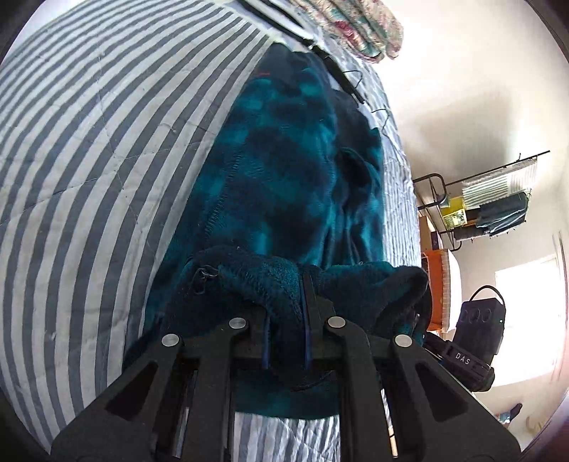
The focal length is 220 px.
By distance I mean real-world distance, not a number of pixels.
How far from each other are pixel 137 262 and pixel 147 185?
61 mm

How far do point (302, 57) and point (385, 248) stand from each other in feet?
1.286

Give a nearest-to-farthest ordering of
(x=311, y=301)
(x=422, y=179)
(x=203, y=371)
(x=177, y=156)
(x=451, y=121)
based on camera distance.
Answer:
(x=203, y=371), (x=311, y=301), (x=177, y=156), (x=451, y=121), (x=422, y=179)

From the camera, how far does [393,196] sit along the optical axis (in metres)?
0.508

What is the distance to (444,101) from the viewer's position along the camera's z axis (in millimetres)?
1257

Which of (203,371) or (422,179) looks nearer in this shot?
(203,371)

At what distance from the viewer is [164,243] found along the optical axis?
0.480 feet

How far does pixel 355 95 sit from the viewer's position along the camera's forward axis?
20.76 inches

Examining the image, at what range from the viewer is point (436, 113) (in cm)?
140.7

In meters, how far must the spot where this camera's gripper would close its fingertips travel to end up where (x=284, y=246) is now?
0.042

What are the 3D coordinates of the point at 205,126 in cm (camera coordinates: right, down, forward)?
(-8.1, -10.0, 19.3)

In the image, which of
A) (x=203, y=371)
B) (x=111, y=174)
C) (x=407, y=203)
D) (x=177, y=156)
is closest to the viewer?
(x=203, y=371)

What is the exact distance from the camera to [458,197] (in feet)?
6.158

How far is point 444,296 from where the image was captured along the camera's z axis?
4.841 feet

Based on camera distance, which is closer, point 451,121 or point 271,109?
point 271,109

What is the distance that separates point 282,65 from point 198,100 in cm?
14.4

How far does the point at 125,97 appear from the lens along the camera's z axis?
135mm

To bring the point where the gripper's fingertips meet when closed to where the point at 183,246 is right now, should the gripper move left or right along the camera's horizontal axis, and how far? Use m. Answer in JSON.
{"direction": "left", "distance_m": 0.069}

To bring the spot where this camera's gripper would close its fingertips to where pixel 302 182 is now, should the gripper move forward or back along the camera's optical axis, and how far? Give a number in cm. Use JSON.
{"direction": "forward", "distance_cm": 5.3}

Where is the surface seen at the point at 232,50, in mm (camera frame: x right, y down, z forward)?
(-81, -262, 239)

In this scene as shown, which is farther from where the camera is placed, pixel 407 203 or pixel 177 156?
pixel 407 203

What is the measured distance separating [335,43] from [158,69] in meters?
0.888

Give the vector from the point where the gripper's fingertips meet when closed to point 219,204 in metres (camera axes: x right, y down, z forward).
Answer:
(-0.046, -0.049, 0.014)

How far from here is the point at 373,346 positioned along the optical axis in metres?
0.068

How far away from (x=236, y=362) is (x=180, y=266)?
0.088m

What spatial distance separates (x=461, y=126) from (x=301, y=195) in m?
2.245

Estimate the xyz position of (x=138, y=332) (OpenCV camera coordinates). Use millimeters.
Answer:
(-106, 76, 116)
